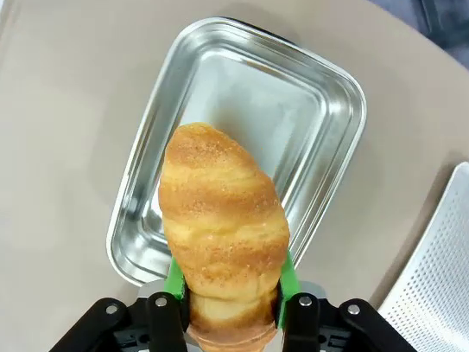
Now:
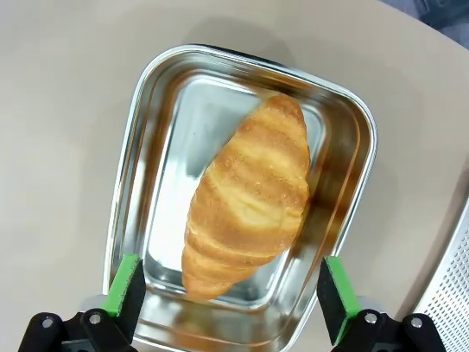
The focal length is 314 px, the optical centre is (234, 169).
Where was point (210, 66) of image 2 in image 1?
[231, 39]
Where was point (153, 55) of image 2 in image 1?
[181, 28]
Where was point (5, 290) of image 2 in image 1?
[1, 236]
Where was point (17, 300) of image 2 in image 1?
[11, 248]
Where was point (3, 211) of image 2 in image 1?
[14, 156]
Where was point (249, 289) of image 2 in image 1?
hidden
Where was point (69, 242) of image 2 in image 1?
[75, 190]
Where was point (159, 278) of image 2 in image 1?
[157, 231]
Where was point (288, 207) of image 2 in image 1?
moved
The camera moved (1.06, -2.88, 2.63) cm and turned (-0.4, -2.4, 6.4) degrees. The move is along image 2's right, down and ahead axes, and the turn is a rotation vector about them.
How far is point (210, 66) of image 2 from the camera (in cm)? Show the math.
Same point in image 1: (231, 39)
Lens distortion: too large to triangulate
Depth by eye ≈ 17.3 cm
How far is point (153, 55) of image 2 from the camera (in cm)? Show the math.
Same point in image 1: (181, 28)
Lens distortion: too large to triangulate
Depth by eye ≈ 19.3 cm
